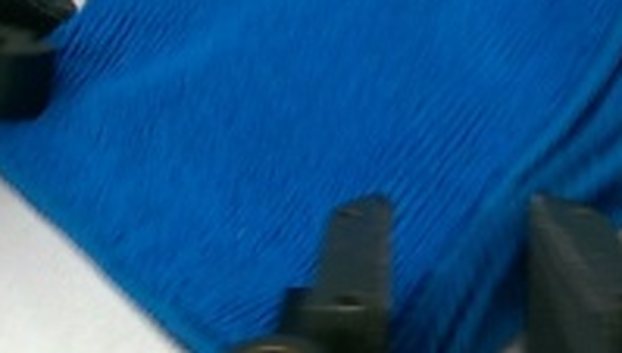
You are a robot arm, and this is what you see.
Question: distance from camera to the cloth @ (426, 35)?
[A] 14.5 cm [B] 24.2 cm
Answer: [A] 14.5 cm

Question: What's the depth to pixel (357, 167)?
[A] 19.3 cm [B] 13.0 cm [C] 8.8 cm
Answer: [B] 13.0 cm

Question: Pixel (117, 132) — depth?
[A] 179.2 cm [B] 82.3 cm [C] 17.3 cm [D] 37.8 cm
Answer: [C] 17.3 cm

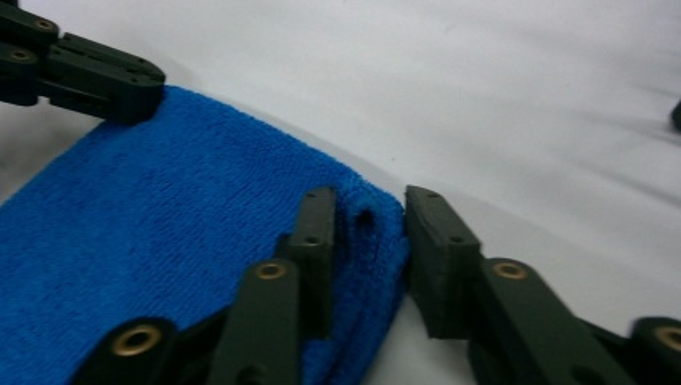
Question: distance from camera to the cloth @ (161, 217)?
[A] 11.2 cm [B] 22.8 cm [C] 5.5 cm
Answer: [A] 11.2 cm

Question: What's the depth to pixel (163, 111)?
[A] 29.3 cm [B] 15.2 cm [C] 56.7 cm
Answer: [B] 15.2 cm

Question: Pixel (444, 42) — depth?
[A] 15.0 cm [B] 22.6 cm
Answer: [A] 15.0 cm

